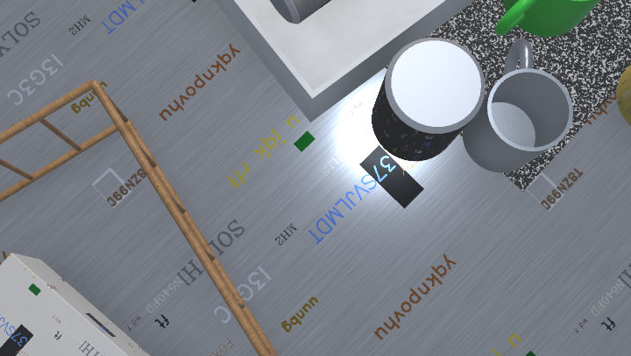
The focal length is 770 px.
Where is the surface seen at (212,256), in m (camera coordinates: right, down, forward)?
(-0.083, 0.064, 0.623)

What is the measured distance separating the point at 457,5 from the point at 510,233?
7.91 inches

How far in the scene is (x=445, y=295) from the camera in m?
0.65

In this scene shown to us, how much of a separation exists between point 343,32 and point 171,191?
0.20 m

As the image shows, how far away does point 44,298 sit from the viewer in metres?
0.57

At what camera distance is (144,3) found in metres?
0.69

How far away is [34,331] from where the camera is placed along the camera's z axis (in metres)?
0.56

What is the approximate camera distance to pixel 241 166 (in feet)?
2.17

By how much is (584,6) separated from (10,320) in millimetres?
509

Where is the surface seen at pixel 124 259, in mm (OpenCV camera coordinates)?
(-160, 68, 645)

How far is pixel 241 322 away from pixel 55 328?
0.15 m

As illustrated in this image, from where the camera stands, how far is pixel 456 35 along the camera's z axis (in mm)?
688

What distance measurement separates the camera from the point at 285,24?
2.239 ft

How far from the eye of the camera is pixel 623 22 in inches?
27.34

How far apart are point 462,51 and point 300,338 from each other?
0.27m

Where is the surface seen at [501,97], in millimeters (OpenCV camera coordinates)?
(159, -69, 659)

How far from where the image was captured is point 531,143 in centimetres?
66.8
